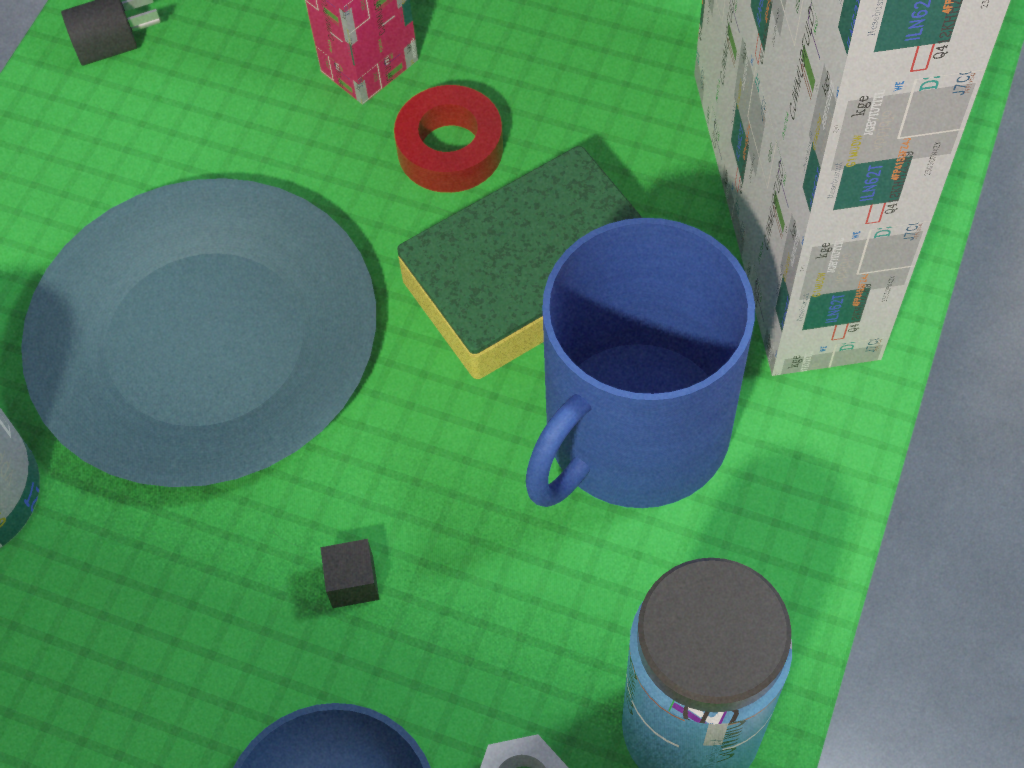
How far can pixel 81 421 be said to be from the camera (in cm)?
76.9

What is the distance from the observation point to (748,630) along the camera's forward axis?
57.9 centimetres

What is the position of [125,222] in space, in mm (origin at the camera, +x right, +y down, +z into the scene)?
(-204, -85, 823)

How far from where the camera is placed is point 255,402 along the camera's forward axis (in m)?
0.782

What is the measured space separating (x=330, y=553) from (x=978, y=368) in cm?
104.9

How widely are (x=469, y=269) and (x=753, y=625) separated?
0.891ft

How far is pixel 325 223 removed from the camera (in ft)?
2.675

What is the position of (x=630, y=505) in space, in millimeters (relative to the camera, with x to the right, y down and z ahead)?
(57, 58, 750)

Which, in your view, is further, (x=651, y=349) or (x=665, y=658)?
(x=651, y=349)

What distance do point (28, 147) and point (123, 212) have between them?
0.284 ft

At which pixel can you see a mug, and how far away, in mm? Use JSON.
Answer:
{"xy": [640, 339], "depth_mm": 785}

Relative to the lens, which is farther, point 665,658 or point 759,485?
point 759,485

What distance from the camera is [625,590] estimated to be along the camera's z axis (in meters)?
0.732

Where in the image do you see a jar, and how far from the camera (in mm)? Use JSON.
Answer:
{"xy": [705, 666], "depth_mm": 574}

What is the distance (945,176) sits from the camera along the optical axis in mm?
645

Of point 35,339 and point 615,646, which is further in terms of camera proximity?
point 35,339

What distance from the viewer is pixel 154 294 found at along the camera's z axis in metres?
0.814

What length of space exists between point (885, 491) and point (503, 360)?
0.197m

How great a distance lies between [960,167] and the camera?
83.8 centimetres
